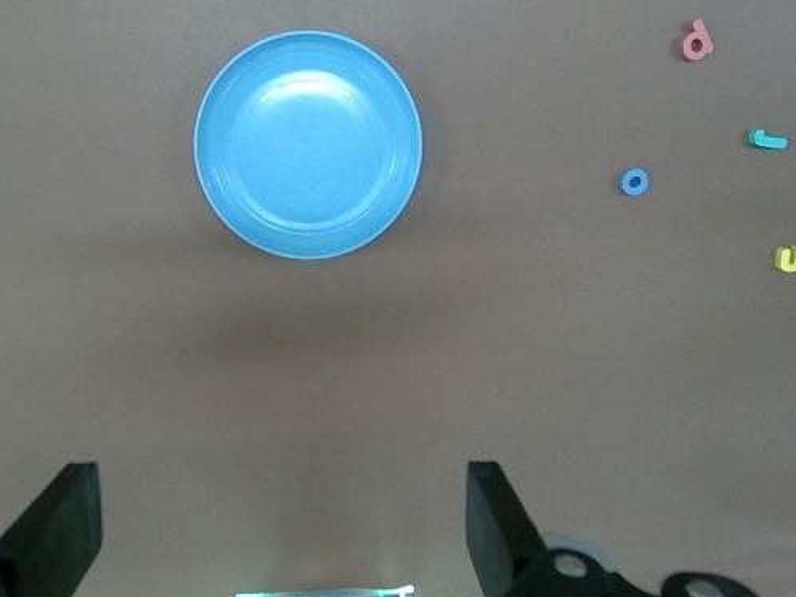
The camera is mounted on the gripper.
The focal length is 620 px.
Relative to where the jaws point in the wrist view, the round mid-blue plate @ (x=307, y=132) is 12.3 centimeters up.
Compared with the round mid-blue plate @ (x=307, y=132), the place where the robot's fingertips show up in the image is lower.
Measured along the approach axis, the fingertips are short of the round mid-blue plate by 40.1 centimeters.
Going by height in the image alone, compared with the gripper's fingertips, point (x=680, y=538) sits lower.
